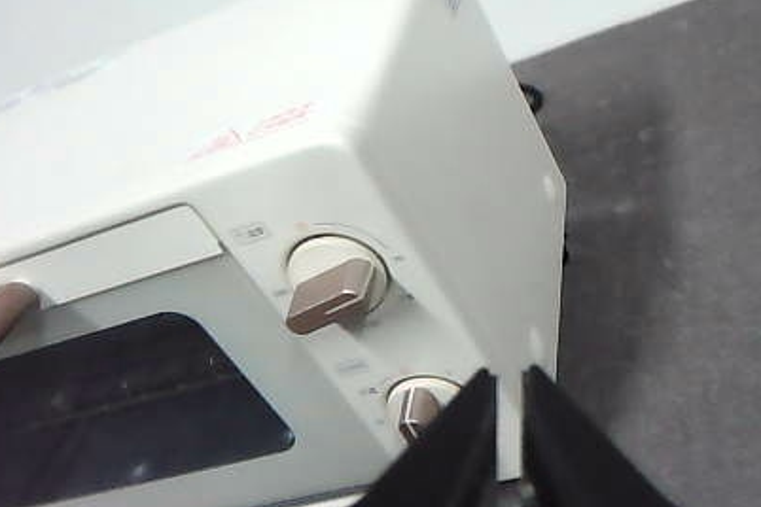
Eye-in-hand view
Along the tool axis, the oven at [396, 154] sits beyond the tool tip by 174 millimeters.
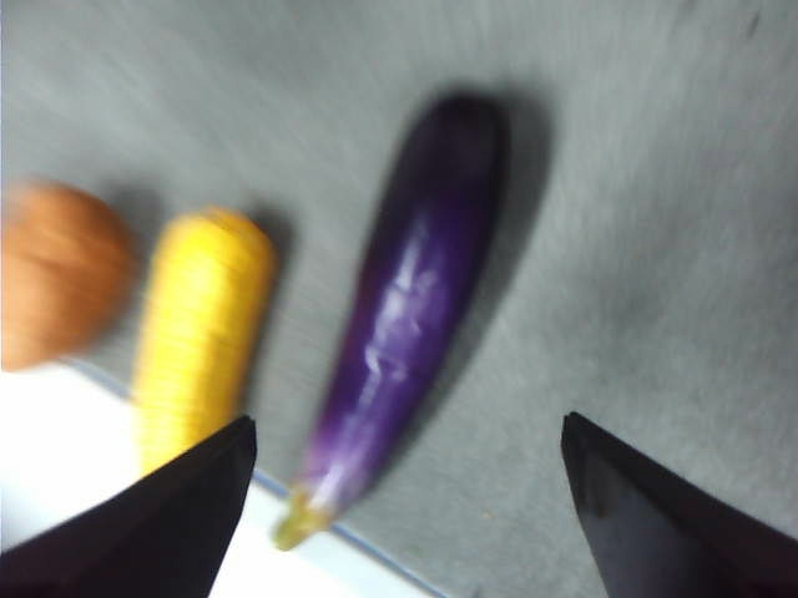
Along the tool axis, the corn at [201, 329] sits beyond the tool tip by 114 millimeters.
